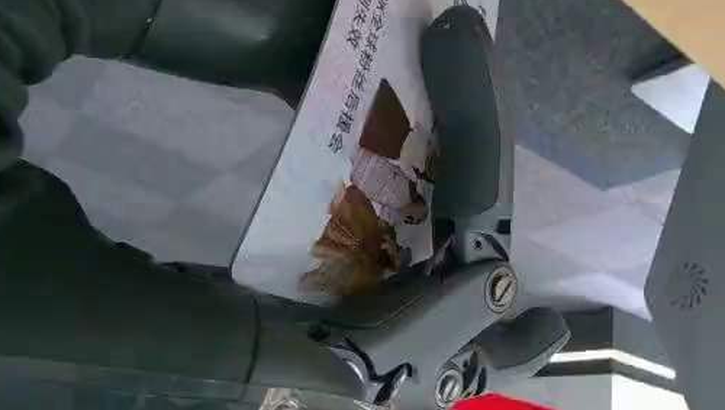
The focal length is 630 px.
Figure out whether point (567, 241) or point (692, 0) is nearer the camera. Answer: point (692, 0)
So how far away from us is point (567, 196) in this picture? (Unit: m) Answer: ~1.93 m
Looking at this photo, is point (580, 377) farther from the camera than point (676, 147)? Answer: yes
